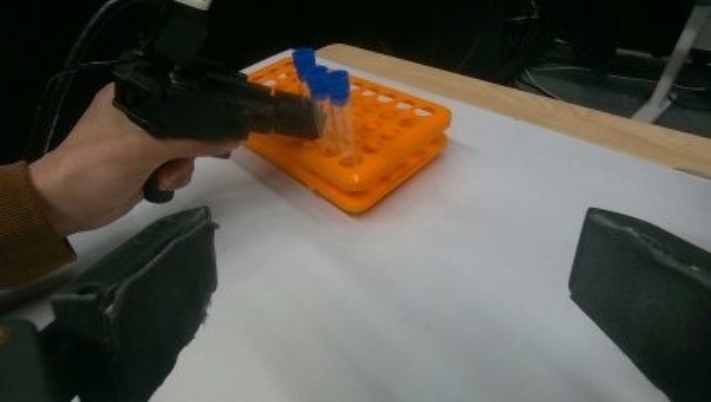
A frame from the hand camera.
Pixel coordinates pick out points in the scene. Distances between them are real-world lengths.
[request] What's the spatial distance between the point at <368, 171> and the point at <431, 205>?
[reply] 6.7cm
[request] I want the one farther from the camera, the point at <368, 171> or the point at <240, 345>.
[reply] The point at <368, 171>
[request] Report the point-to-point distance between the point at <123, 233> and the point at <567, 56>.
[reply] 211.4cm
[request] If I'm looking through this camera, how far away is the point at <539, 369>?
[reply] 19.7cm
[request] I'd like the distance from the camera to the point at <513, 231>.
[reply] 26.9cm
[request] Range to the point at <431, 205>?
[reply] 30.0cm
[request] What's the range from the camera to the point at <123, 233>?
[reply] 31.9cm
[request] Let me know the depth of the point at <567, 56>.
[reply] 182.3cm
